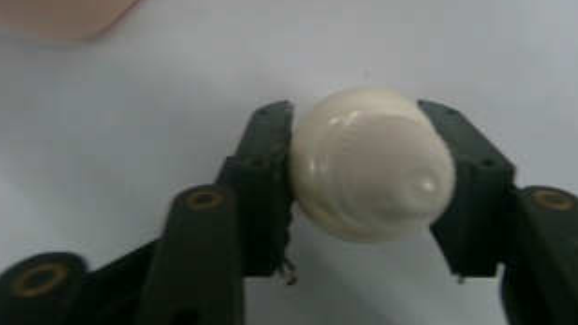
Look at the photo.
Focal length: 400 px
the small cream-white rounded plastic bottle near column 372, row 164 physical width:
32mm
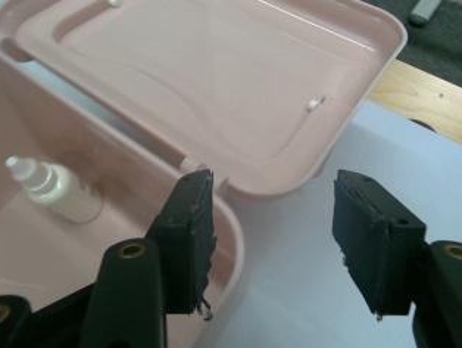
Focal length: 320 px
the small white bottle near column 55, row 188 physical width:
29mm
